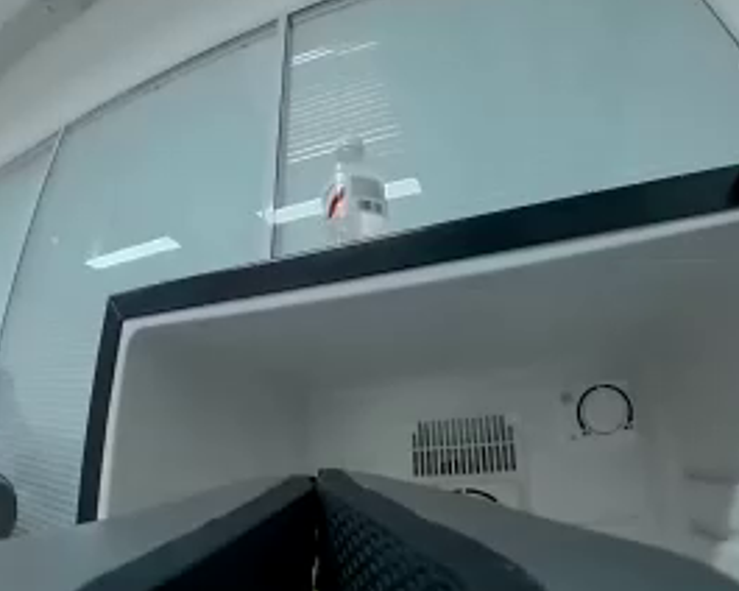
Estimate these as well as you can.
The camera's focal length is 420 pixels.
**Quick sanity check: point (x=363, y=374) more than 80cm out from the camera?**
no

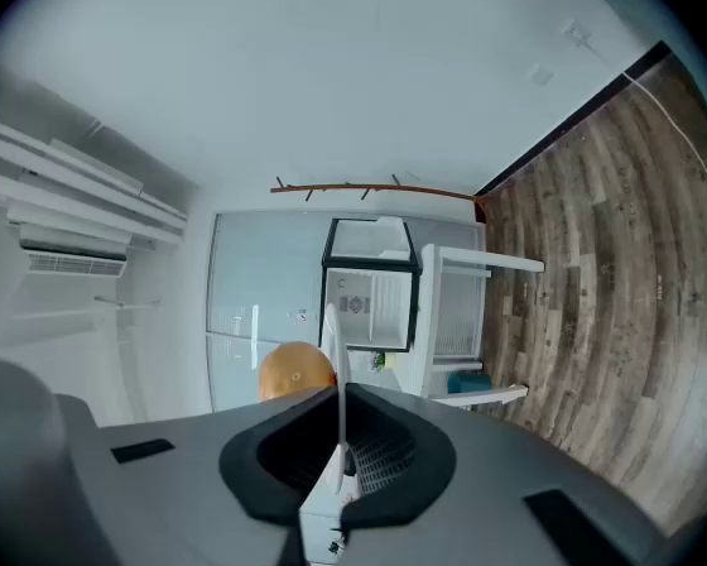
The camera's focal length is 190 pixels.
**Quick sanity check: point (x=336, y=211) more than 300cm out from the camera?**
no

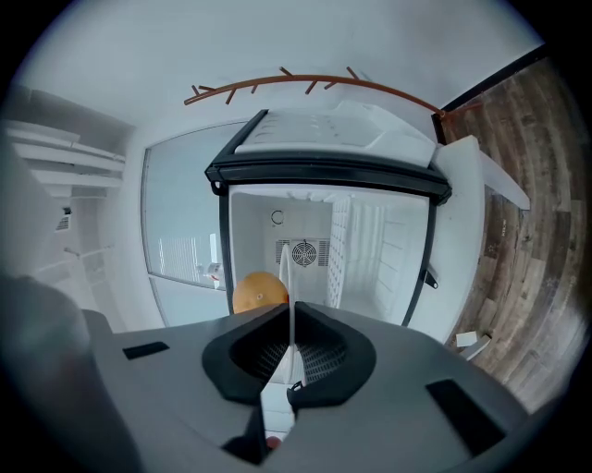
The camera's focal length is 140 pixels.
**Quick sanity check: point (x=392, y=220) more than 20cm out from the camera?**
yes

